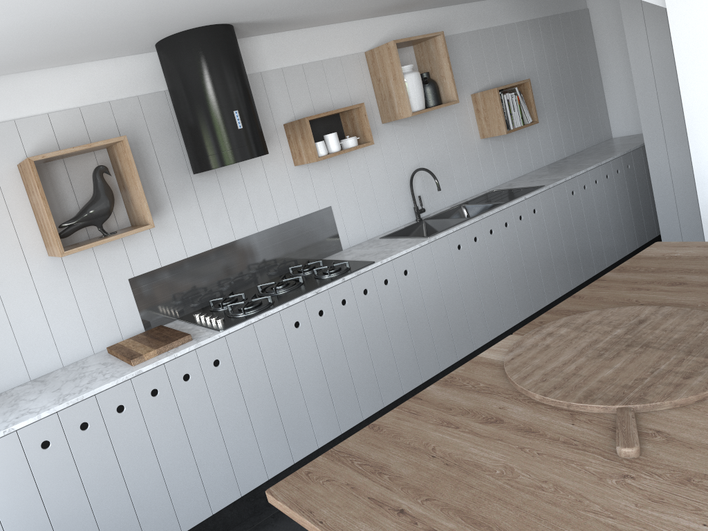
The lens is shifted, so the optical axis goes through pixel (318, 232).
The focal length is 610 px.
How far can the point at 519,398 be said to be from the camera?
153 cm

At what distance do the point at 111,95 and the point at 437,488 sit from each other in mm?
2587

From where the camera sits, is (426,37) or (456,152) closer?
(426,37)

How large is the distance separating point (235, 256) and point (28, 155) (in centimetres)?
119

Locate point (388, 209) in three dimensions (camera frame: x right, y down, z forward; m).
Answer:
(0.47, -0.16, 4.14)

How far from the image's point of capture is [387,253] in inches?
138

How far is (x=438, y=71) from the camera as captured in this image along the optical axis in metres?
4.17

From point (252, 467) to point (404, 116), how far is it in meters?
2.29

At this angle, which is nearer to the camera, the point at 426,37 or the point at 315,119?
the point at 315,119

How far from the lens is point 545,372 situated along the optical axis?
5.20 ft

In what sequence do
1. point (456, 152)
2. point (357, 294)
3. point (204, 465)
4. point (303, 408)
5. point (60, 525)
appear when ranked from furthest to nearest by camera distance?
point (456, 152) > point (357, 294) > point (303, 408) > point (204, 465) > point (60, 525)

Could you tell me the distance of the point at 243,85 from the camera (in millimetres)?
3099

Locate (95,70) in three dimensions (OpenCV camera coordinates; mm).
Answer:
(-1131, -820, 3081)

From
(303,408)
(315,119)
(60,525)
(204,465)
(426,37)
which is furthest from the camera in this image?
(426,37)

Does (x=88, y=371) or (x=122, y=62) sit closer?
(x=88, y=371)

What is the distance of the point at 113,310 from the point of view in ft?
10.2

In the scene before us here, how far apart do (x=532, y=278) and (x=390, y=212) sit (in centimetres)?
104

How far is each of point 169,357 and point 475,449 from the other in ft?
5.43

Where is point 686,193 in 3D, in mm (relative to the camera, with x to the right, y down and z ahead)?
(2689, -289, 4464)

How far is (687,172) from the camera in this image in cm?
442

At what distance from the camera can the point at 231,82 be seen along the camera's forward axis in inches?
119

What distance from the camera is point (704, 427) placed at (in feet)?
4.02

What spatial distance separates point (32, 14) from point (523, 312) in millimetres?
3299
